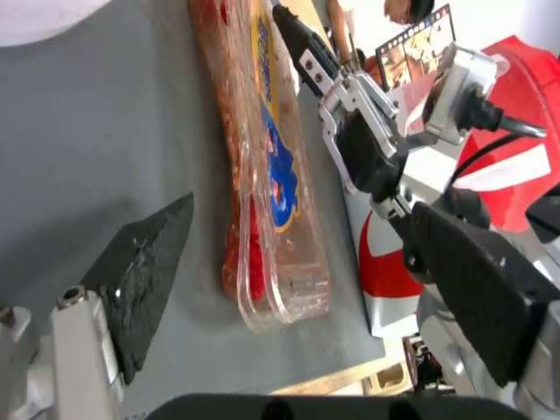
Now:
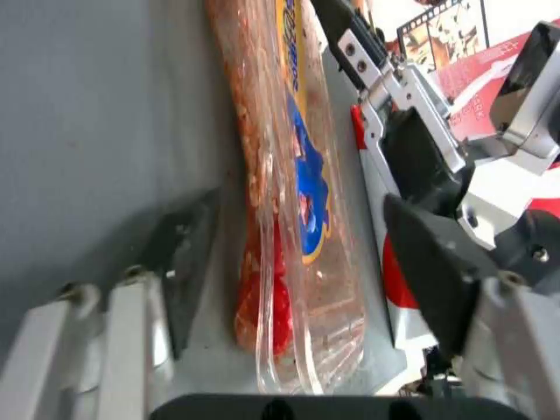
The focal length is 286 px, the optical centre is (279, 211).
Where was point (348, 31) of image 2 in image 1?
[307, 50]
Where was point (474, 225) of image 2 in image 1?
[409, 200]
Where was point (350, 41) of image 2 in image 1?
[308, 58]
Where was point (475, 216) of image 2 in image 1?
[410, 193]
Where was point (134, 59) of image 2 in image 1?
[144, 76]
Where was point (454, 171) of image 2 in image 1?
[388, 156]
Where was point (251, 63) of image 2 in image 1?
[232, 81]
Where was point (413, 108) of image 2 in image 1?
[357, 109]
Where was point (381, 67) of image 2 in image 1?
[334, 78]
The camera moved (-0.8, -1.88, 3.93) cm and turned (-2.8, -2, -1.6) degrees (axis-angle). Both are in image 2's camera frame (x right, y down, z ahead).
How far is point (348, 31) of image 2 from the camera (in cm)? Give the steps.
In image 1: (307, 50)
Lens distortion: small, but non-square pixels can throw off triangulation
Depth ≈ 16.3 cm
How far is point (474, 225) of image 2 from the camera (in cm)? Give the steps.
In image 1: (409, 200)
Lens distortion: small
Corrected for the turn = (409, 200) rotated by (2.8, 2, 1.6) degrees = (422, 190)
Disparity in x = 422 - 474 = -52 px
Pixels from centre = 422 - 279 = 143 px
Depth = (focal length × move right - pixels from centre × move ahead) / disparity = (286 × (-0.8) - 143 × 3.93) / (-52) = (-228.8 - 561.99) / (-52) = -790.79 / (-52) = 15.2 cm
